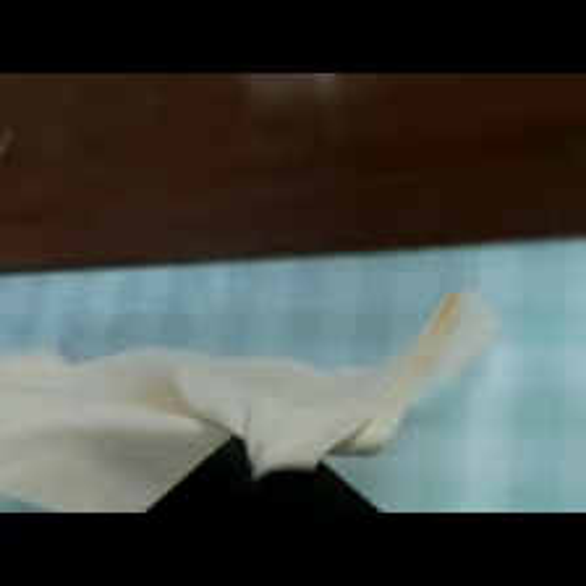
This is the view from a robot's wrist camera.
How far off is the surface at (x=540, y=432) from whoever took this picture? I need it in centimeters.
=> ~50.0cm.
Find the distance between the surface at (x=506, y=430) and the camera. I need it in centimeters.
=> ~50.9cm.
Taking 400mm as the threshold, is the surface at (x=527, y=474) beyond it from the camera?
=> Yes.
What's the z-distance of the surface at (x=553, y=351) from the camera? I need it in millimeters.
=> ~517mm.
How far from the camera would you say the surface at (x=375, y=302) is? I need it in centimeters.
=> ~59.3cm.
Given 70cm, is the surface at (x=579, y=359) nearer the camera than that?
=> Yes.
